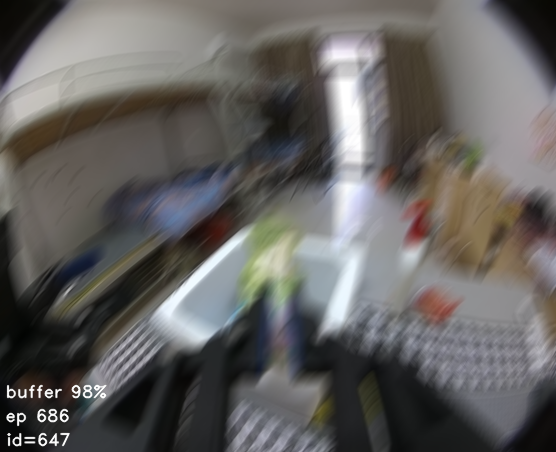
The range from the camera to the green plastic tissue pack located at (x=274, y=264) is 12.6 centimetres.
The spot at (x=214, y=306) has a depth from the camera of 24.8 centimetres.
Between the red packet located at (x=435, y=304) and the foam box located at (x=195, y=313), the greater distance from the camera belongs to the red packet.
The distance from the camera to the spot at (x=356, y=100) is 297.1 centimetres.
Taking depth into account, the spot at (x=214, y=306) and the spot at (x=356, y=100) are 393.7 centimetres apart.
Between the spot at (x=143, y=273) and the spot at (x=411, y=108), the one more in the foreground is the spot at (x=143, y=273).
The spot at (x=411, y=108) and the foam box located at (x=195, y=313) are 378.3 centimetres apart.
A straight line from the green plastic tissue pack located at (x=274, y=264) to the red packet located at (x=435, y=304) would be 35.4 centimetres long.
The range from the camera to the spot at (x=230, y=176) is 189.4 centimetres.
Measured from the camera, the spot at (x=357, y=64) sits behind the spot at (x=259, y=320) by 250.0 centimetres.
